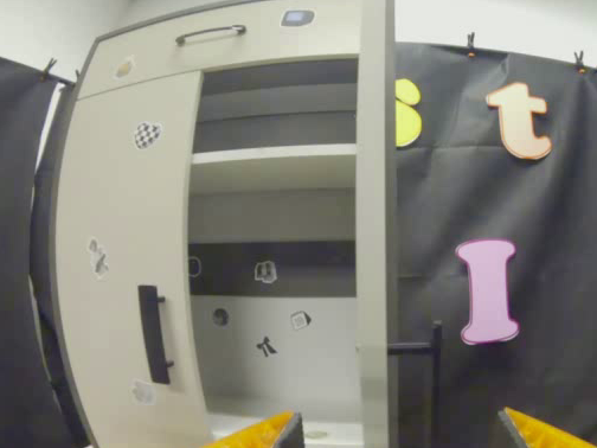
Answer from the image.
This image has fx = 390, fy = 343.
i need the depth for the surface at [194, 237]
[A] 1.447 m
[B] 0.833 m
B
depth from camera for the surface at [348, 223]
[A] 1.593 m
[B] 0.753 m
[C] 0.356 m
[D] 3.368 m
B
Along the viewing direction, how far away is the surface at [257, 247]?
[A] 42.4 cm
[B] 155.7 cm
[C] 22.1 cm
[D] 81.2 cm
D
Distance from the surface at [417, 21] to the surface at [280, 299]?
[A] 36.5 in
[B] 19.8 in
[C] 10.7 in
A
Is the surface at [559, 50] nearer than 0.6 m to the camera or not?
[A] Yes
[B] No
B
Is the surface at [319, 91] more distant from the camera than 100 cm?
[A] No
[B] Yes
A
